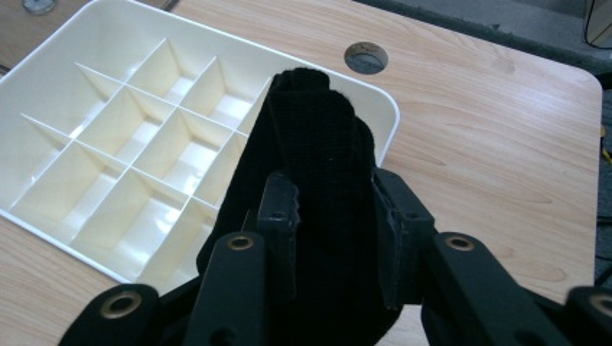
Question: Give the 3D distance separating the spot at (x=554, y=90) and the folded black cloth near (x=318, y=179). Round it.
Answer: 15in

Question: For the folded black cloth near (x=318, y=179) and the spot at (x=585, y=183), whose distance to the camera is larger?
Answer: the spot at (x=585, y=183)

Question: Estimate depth: the spot at (x=566, y=113). Round it.
Answer: 13in

Question: Tell me the distance between the camera and the spot at (x=549, y=286). Round it.
Answer: 10in

Question: Check if the spot at (x=334, y=35) is closer to camera than the spot at (x=149, y=137).
Answer: no

Question: How far is the spot at (x=198, y=237) from where the picture was taken? Round it.
Answer: 10in

Question: How far back from the lens is the spot at (x=554, y=90)? Round it.
Answer: 13in

